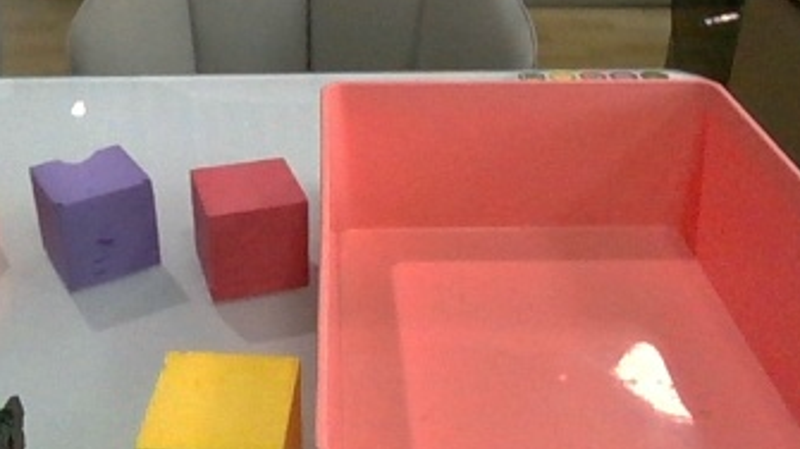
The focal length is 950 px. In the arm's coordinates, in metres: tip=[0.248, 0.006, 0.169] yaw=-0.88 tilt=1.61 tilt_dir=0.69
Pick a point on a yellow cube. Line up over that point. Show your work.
Yellow cube: pixel (218, 447)
Going straight down, the gripper lands: below the image
Offset right in the image ~ -0.048 m
Offset up in the image ~ 0.210 m
Image right, in the arm's axes = (cos(yaw), sin(yaw)) = (cos(-0.88), sin(-0.88)) = (0.637, -0.771)
Image up, in the arm's axes = (-sin(yaw), cos(yaw)) = (0.771, 0.637)
Move = offset right * image right + offset up * image up = -0.048 * (0.637, -0.771) + 0.210 * (0.771, 0.637) = (0.131, 0.171) m
New position = tip + move = (0.248, 0.006) + (0.131, 0.171) = (0.379, 0.177) m
Length of the move = sqrt(0.131**2 + 0.171**2) = 0.215 m
Lined up before moving (within 0.02 m)? 0.215 >= 0.02, so no
